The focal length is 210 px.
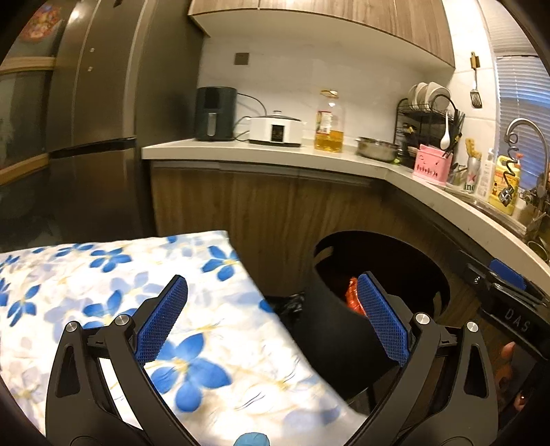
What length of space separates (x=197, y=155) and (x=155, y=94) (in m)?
0.39

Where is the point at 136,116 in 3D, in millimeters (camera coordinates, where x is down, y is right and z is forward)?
(-394, -525, 609)

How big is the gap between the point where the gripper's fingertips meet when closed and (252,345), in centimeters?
15.0

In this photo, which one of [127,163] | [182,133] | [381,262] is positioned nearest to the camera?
[381,262]

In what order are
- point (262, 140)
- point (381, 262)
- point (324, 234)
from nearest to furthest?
point (381, 262)
point (324, 234)
point (262, 140)

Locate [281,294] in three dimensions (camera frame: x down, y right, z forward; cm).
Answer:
(38.4, 4.5, 100.1)

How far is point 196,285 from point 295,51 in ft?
4.40

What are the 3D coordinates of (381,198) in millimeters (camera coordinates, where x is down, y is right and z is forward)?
(-81, 442, 773)

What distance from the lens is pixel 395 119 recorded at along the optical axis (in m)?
1.11

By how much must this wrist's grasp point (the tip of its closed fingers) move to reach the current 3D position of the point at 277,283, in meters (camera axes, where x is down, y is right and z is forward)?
(0.275, 0.025, 0.833)

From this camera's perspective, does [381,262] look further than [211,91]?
No

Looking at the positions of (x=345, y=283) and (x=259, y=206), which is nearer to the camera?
(x=345, y=283)

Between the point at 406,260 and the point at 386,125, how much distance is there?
3.878 ft

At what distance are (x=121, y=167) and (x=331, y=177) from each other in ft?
2.60

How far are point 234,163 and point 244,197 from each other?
13.2cm

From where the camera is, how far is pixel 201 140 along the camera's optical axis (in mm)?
978

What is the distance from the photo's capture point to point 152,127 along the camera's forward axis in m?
0.74

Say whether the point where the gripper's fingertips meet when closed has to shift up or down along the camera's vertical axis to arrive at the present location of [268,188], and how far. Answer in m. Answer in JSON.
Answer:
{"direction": "up", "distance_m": 0.146}

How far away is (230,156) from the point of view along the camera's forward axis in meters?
0.72

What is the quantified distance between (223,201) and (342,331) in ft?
2.25

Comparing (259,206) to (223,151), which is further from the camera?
(259,206)

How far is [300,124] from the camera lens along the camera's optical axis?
37.46 inches

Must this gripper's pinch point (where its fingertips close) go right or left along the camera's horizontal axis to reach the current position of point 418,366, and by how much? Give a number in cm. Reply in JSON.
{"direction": "right", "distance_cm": 4.7}

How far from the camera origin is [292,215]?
0.81 meters

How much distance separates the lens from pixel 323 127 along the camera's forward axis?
0.98 meters

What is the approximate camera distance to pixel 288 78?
3.470 feet

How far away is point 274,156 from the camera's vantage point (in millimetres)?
716
